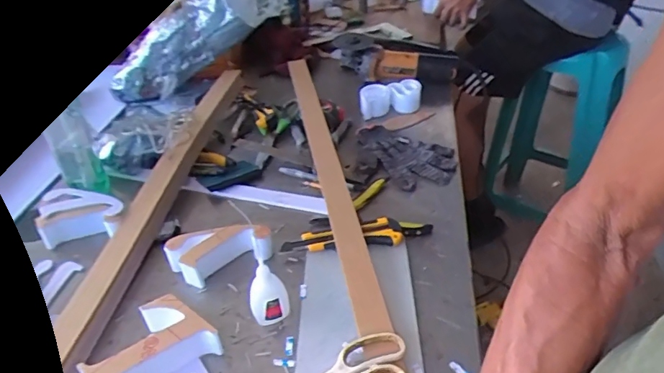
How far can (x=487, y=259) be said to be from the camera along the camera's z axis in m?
1.70

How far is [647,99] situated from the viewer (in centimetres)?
27.9

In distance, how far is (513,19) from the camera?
4.556 feet

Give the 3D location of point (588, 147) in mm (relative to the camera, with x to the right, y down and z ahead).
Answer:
(748, -115, 1427)

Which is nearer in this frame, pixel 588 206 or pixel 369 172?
pixel 588 206

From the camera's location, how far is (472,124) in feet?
4.70

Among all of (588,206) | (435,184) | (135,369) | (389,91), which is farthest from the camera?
(389,91)

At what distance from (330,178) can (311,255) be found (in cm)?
17.9

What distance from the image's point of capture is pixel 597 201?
33.4 centimetres

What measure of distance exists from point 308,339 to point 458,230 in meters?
0.28

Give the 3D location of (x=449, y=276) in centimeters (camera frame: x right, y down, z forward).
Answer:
(15.3, 11.7, 63.7)

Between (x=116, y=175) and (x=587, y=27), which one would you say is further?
(x=587, y=27)

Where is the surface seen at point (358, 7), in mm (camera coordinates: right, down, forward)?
(79, -539, 1473)

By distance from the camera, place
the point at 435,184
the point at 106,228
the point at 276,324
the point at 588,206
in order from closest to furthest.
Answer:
1. the point at 588,206
2. the point at 276,324
3. the point at 106,228
4. the point at 435,184

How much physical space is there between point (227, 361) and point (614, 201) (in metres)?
0.42

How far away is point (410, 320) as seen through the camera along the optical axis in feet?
1.89

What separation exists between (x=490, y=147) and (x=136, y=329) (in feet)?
4.08

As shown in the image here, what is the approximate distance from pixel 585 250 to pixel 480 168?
4.077 feet

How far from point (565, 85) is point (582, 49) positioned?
51.24 inches

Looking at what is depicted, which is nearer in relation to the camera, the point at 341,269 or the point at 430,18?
the point at 341,269

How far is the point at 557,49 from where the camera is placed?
1.33 metres

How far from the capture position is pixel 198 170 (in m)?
0.83

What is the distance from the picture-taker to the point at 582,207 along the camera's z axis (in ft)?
1.12
